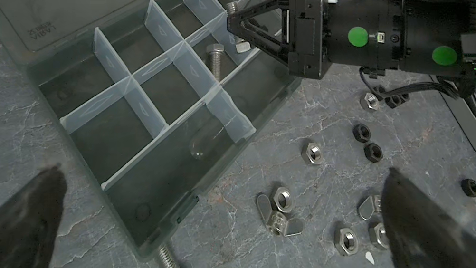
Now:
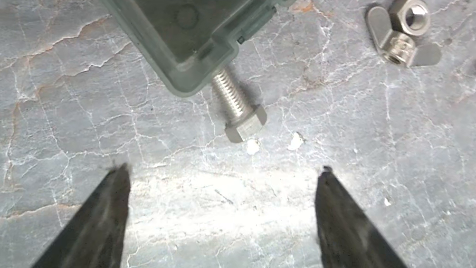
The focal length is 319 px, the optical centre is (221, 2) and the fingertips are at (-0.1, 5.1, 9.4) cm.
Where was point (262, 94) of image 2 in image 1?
out of view
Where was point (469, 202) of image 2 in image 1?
out of view
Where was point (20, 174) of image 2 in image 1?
out of view
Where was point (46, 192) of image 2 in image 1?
out of view
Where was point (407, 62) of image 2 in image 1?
[283, 232]
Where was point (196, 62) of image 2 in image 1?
[148, 245]
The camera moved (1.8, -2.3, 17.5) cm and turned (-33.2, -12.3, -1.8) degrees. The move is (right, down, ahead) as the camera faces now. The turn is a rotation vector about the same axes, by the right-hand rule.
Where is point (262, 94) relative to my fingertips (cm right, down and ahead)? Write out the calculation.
Same point in image 1: out of view, so can't triangulate
Depth ~ 21.1 cm
Right of the camera ~ 2.7 cm
Down from the camera ~ 5.7 cm
Offset = (right, down, depth) - fingertips = (2.7, 5.7, 21.1) - (-0.1, 5.1, 9.4) = (2.8, 0.6, 11.7) cm
Would closing now pinch that exact spot? no
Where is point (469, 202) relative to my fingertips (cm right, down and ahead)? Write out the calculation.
Same point in image 1: out of view, so can't triangulate
Depth ~ 23.4 cm
Right of the camera ~ 18.2 cm
Down from the camera ~ 13.8 cm
Offset = (right, down, depth) - fingertips = (18.2, 13.8, 23.4) - (-0.1, 5.1, 9.4) = (18.3, 8.7, 14.0) cm
Would closing now pinch that exact spot? no
